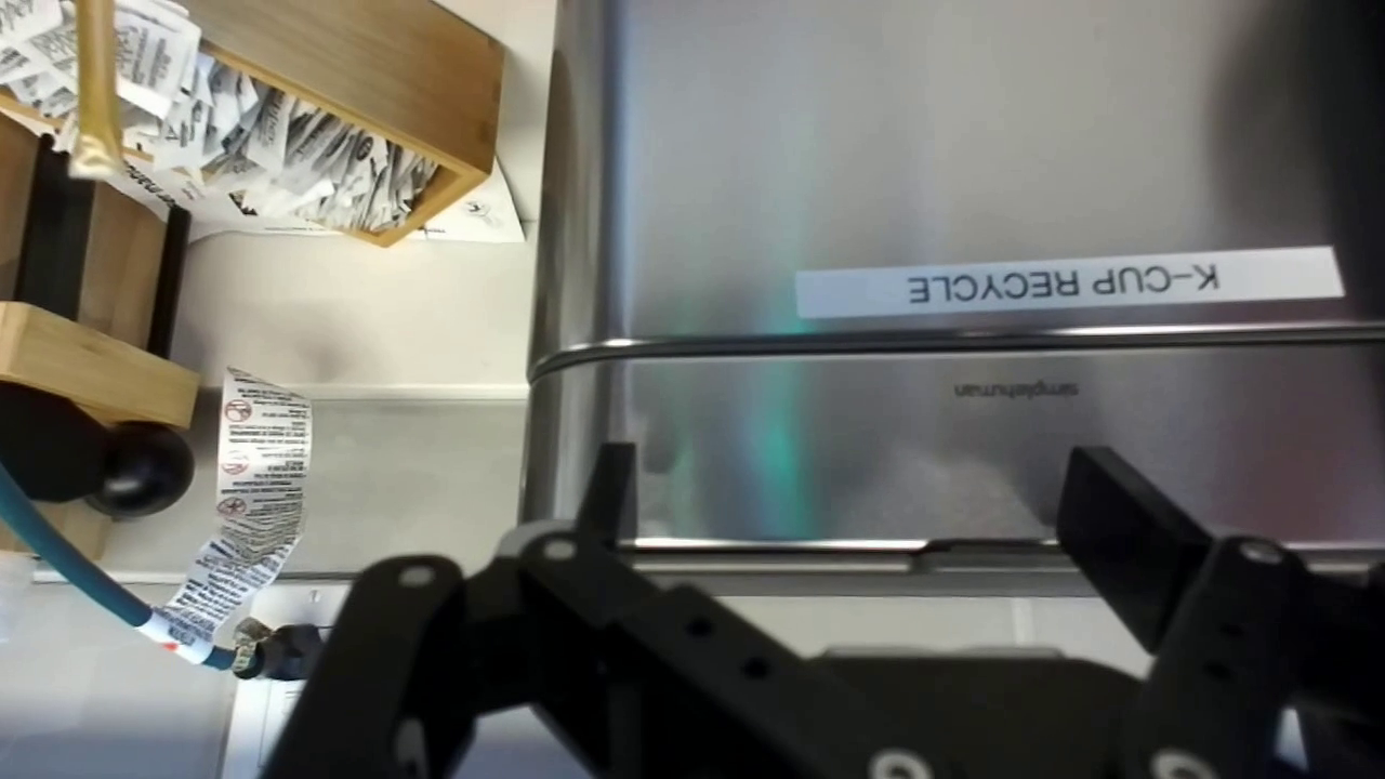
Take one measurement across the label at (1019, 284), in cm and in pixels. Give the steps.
True size: about 12.1 cm
Endpoints: (798, 294), (1337, 272)
Size in the image = sqrt((1337 - 798)^2 + (294 - 272)^2) = 539 px
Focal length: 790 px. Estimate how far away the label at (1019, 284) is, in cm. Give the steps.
Depth = focal length * true size / size in the image = 790 * 12.1 / 539 = 17.7 cm
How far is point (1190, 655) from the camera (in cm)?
8.7
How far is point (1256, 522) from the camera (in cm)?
16.6
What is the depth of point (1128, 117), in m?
0.195
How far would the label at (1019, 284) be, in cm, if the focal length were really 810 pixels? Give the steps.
Depth = focal length * true size / size in the image = 810 * 12.1 / 539 = 18.2 cm
